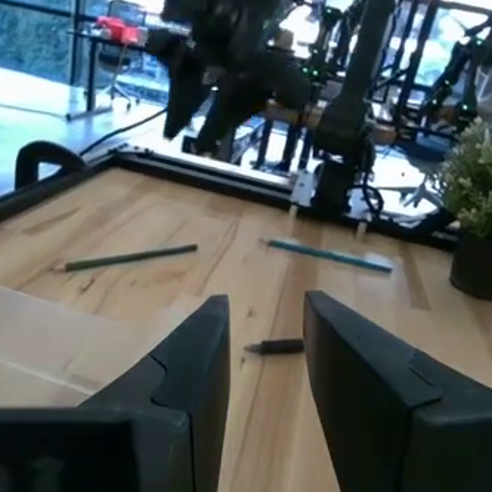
my fingertips and the pencil near (102, 262): how far apart? In cm, please.
Answer: 41.1
